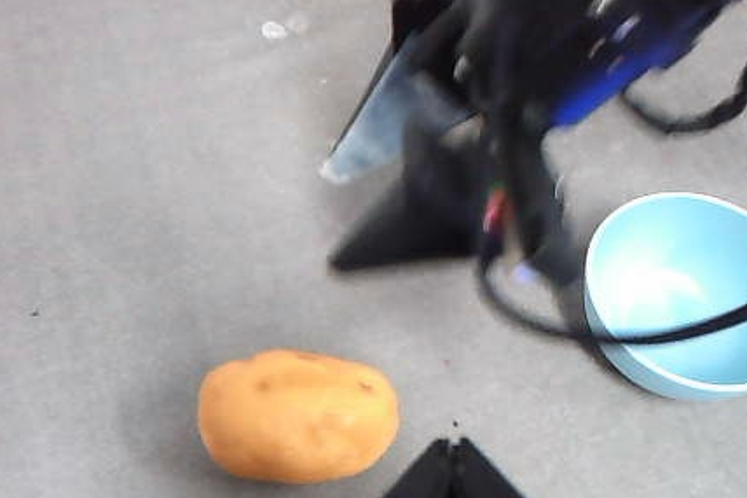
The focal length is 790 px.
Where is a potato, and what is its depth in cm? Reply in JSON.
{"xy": [301, 415], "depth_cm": 35.0}
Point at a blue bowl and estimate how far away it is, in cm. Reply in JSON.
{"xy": [699, 294], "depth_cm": 46.1}
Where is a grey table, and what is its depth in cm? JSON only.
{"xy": [91, 147], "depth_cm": 48.1}
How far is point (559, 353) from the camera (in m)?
0.444
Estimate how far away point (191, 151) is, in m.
0.487
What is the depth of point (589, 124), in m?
0.532
